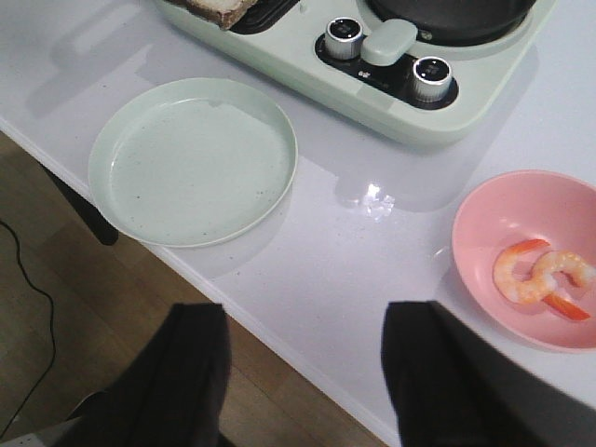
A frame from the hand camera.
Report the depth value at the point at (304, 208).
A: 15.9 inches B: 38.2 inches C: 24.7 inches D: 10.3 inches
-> A
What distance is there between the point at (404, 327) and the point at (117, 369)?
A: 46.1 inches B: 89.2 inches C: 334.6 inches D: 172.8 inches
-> A
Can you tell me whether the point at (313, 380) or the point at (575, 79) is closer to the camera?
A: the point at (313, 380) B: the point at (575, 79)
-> A
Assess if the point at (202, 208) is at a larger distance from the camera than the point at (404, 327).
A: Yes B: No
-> A
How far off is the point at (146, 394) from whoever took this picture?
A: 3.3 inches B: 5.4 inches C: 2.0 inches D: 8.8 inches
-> A
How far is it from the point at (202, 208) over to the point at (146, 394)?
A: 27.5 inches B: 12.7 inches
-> B
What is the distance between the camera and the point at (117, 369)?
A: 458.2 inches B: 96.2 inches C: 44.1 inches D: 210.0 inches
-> C
